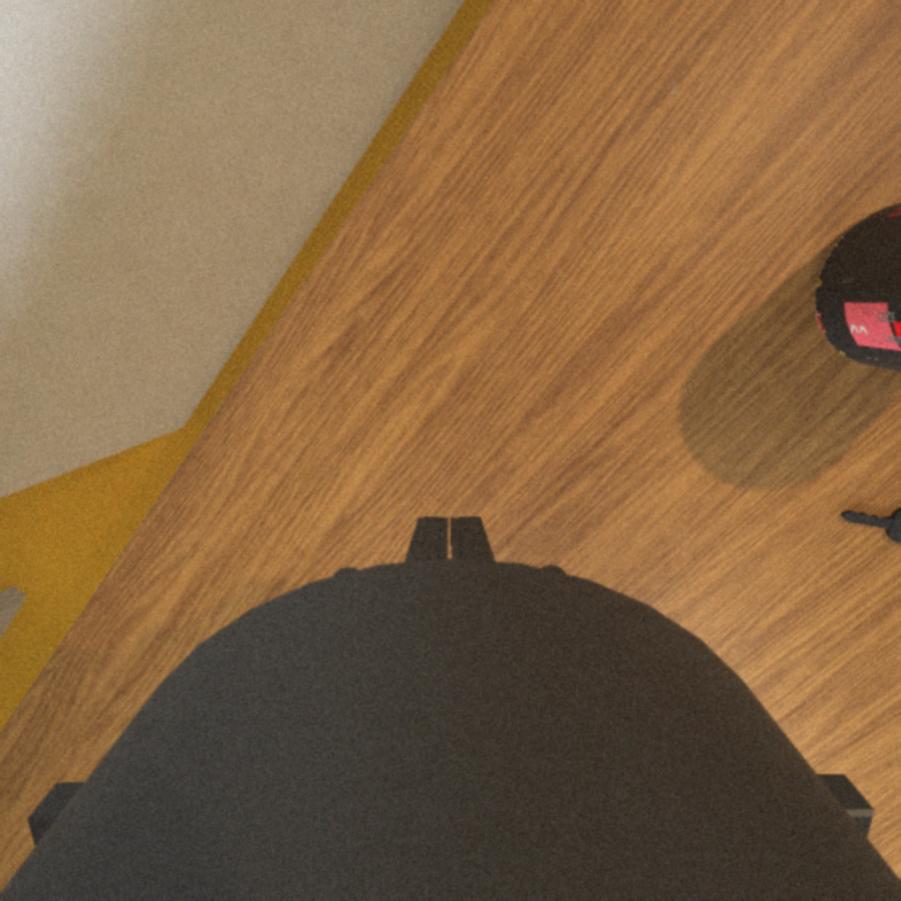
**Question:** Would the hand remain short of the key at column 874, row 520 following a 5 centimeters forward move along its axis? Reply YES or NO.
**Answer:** YES.

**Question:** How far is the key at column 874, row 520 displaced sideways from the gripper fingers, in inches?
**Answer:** 8.8 inches to the right, roughly.

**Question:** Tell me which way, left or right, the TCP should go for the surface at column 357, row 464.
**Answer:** Looks like left.

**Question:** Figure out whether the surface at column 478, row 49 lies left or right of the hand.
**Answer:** Right!

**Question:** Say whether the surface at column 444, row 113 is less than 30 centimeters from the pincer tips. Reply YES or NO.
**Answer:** YES.

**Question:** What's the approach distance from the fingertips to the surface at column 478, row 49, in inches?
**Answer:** I'd say 5.5 inches.

